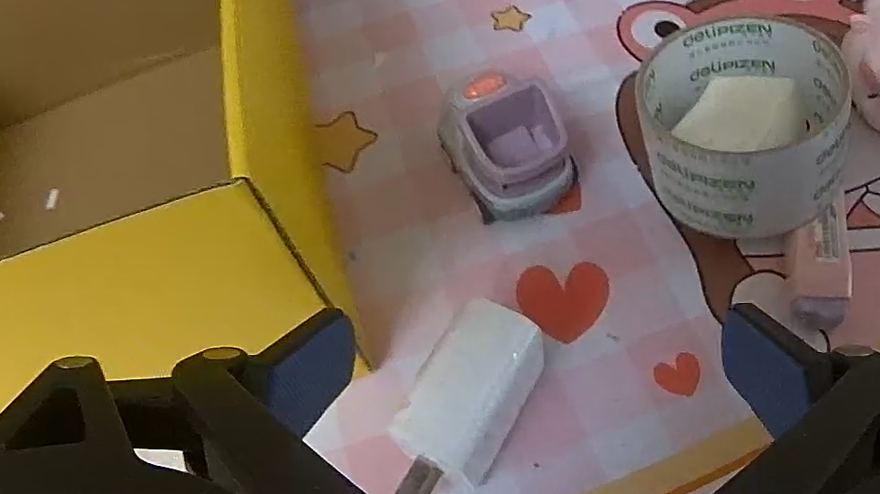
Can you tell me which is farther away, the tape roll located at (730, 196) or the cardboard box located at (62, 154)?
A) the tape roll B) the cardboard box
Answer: B)
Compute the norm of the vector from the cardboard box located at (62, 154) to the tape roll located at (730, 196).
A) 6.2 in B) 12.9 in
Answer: B)
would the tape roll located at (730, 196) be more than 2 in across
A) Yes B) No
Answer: A)
